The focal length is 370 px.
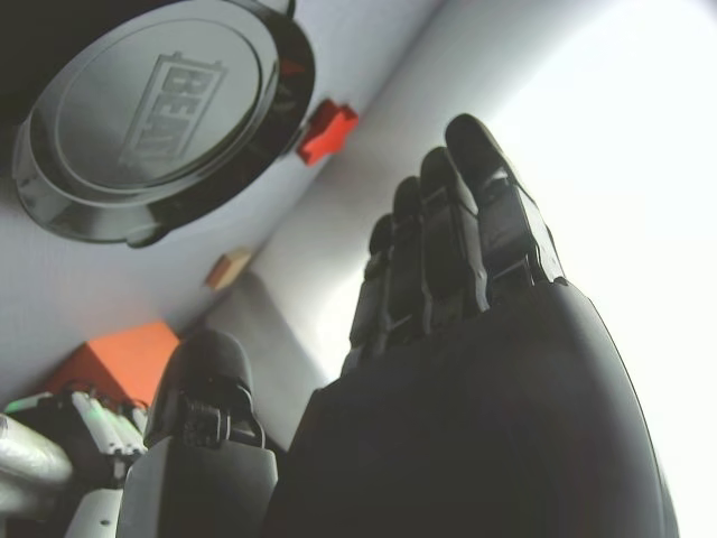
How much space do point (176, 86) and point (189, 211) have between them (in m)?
0.087

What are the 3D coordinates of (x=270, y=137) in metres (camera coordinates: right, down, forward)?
(-0.075, -0.099, 0.245)

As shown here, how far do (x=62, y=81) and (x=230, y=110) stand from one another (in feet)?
0.295

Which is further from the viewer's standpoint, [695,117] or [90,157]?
[695,117]

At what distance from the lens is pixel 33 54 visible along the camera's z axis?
0.353 feet

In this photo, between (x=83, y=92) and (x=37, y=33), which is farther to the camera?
(x=83, y=92)

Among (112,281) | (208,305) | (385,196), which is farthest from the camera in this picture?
(208,305)

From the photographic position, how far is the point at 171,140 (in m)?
0.198

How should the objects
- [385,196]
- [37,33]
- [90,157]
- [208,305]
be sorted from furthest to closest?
[208,305]
[385,196]
[90,157]
[37,33]

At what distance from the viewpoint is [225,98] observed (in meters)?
0.200

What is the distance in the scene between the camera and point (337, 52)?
9.58 inches

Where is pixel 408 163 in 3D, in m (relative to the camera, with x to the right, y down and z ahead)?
(0.024, -0.121, 0.363)

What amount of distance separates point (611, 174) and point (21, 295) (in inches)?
17.48

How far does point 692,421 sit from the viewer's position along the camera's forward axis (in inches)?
16.03

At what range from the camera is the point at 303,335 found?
0.510 meters

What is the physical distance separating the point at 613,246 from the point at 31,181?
414mm

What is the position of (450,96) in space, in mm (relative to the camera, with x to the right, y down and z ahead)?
(59, -166, 324)

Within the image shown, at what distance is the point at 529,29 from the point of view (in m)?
0.286

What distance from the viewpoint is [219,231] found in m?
0.339

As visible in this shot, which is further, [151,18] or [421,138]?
[421,138]

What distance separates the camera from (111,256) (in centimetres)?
25.4

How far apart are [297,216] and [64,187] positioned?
0.264m

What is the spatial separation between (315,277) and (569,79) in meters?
0.327
